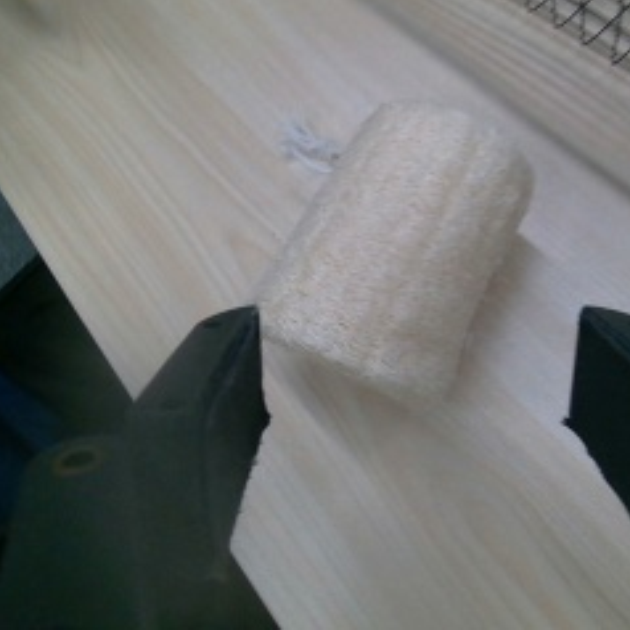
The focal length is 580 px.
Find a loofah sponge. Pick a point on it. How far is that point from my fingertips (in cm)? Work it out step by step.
Where the fingertips would meet: pixel (412, 345), depth ≈ 11.2 cm
Loofah sponge: pixel (374, 287), depth ≈ 14.6 cm
Forward = object depth - fingertip depth = 14.6 - 11.2 = 3.4 cm
Right of the fingertips ≈ -0.7 cm
Down from the fingertips ≈ -1.3 cm
Total distance = √(forward² + right² + down²) = √(3.4² + (-0.7)² + (-1.3)²) = 3.7 cm
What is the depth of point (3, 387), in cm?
31.7
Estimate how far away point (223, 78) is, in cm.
25.9
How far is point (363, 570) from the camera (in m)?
0.185
